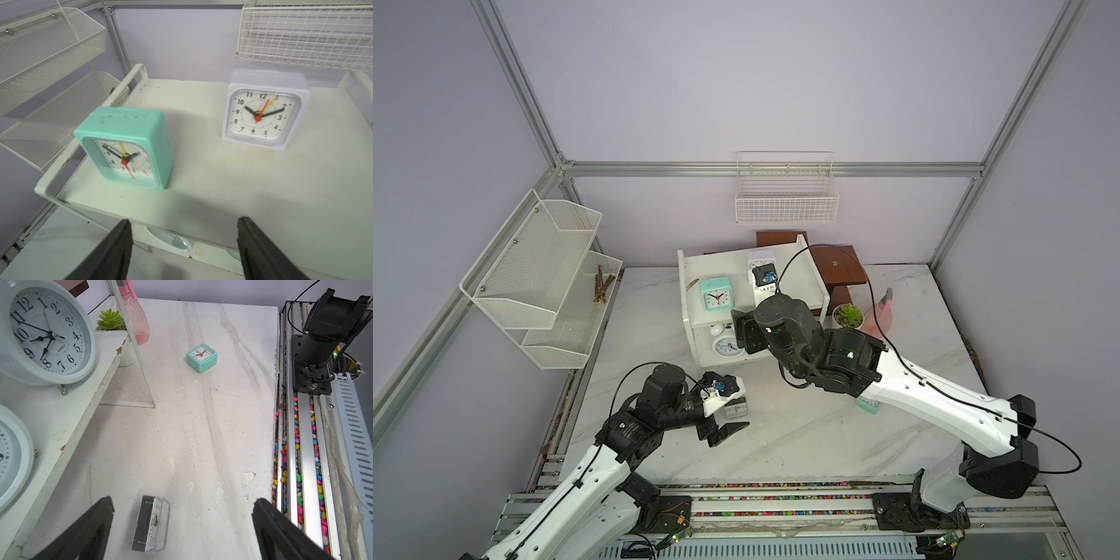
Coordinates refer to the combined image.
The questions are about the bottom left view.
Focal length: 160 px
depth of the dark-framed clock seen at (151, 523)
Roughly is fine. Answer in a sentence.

The dark-framed clock seen at (151, 523) lies at roughly 8 inches from the camera.

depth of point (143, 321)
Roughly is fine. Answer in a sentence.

Point (143, 321) lies at roughly 18 inches from the camera.

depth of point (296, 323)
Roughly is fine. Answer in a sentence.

Point (296, 323) lies at roughly 19 inches from the camera.

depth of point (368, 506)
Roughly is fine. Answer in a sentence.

Point (368, 506) lies at roughly 9 inches from the camera.

